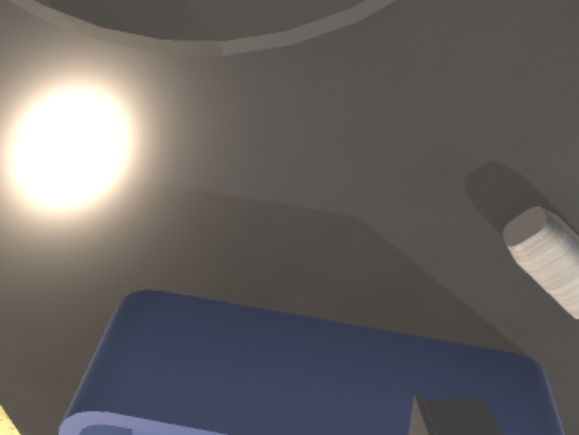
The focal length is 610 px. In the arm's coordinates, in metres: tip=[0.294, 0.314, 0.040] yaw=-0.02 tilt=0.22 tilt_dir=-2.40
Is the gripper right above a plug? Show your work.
Plug: pixel (571, 273)
Going straight down, the gripper lands at: (251, 211)
Offset right in the image ≈ 0.088 m
Offset up in the image ≈ -0.003 m
Image right, in the arm's axes = (cos(yaw), sin(yaw)) = (cos(-0.02), sin(-0.02)) = (1.000, -0.020)
Image up, in the arm's axes = (-sin(yaw), cos(yaw)) = (0.020, 1.000)
Move = offset right × image right + offset up × image up = 0.088 × (1.000, -0.020) + (-0.003) × (0.020, 1.000) = (0.088, -0.005) m
Goal = tip + move = (0.294, 0.314) + (0.088, -0.005) = (0.382, 0.309) m
Distance to move = √(0.088² + (-0.005)²) = 0.088 m
Lined up (within 0.02 m)? 0.088 ≥ 0.02, so no
